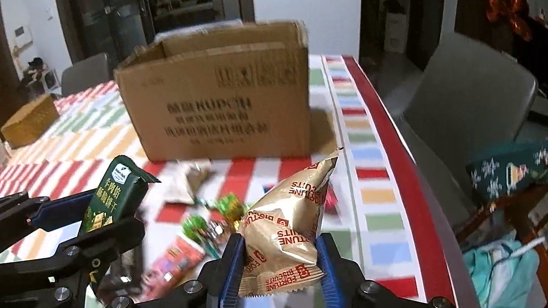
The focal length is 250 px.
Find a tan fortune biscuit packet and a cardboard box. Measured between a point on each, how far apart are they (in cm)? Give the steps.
Tan fortune biscuit packet: pixel (280, 229), depth ≈ 10.6 cm
Cardboard box: pixel (223, 92), depth ≈ 25.3 cm
Difference across the image ≈ 12.6 cm
Depth difference = 25.3 − 10.6 = 14.7 cm
Distance = √(difference across the image² + depth difference²) = √(12.6² + 14.7²) = 19.4 cm
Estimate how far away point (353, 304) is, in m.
0.070
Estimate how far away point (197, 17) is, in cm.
283.2
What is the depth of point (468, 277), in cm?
17.7
